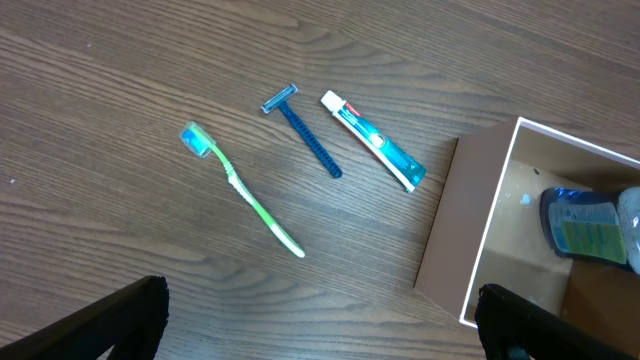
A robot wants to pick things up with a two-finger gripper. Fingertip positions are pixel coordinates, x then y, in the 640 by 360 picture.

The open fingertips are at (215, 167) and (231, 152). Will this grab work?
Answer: Yes

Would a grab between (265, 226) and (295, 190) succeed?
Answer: No

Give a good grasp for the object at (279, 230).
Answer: [[235, 202], [257, 181]]

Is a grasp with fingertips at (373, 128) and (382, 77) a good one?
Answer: No

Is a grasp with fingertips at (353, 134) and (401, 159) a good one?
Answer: No

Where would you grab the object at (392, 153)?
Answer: [[359, 154], [385, 127]]

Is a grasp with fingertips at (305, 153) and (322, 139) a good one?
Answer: Yes

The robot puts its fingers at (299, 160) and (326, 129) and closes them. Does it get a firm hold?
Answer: Yes

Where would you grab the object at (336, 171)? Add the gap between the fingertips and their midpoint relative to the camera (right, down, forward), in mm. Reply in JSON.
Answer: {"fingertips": [[296, 148], [317, 126]], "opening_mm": 35, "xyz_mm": [-16, -48, 363]}

